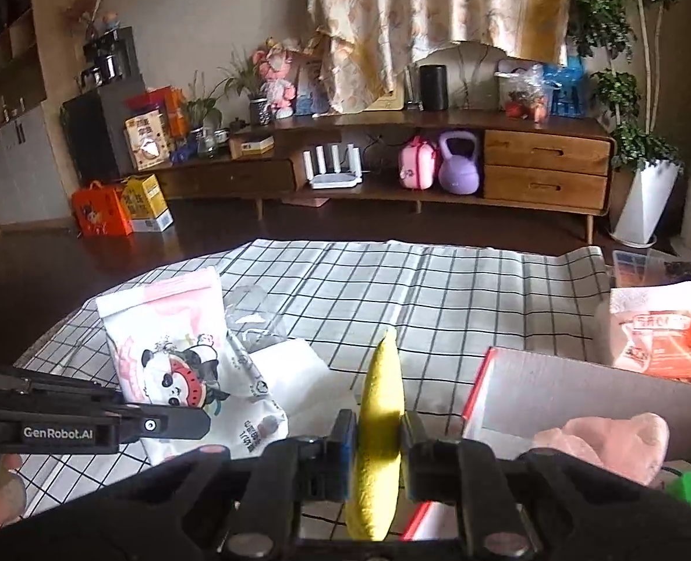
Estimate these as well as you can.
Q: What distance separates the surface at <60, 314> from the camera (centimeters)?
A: Around 174.0 cm.
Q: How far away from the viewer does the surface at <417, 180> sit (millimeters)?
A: Around 1765 mm.
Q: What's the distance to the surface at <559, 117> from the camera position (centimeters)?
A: Around 162.2 cm.
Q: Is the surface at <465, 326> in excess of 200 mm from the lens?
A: Yes.
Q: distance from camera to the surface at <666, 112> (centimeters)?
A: Around 131.0 cm.
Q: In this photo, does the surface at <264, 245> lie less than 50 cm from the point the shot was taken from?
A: No.
